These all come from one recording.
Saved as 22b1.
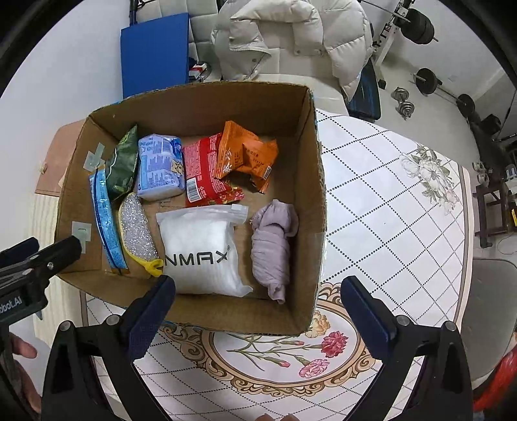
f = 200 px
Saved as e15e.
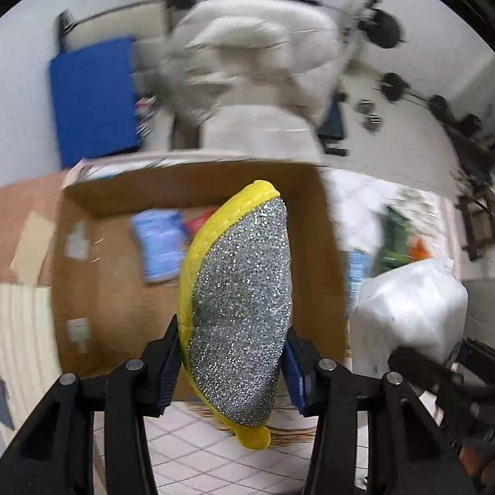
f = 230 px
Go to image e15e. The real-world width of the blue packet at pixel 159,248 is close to 6 centimetres.
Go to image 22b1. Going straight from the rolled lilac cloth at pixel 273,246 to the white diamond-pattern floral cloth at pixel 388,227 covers 19 centimetres.
